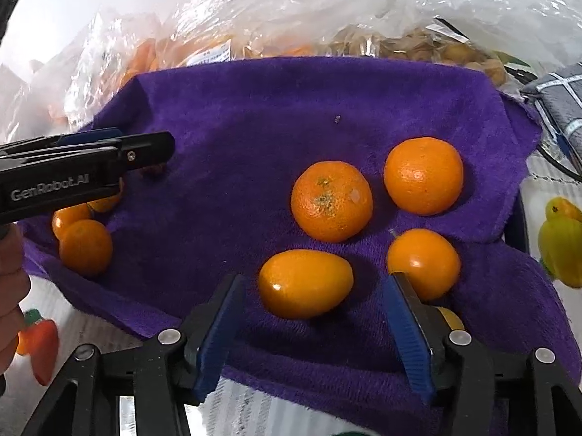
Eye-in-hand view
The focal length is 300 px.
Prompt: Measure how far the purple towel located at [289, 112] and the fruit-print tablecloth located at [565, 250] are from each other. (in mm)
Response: 217 mm

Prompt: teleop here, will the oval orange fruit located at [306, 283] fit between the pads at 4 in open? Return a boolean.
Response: True

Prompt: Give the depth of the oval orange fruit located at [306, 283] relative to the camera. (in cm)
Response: 11.9 cm

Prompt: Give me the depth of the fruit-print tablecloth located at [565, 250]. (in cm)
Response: 13.4 cm

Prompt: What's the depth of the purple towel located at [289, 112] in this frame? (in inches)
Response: 9.0 in

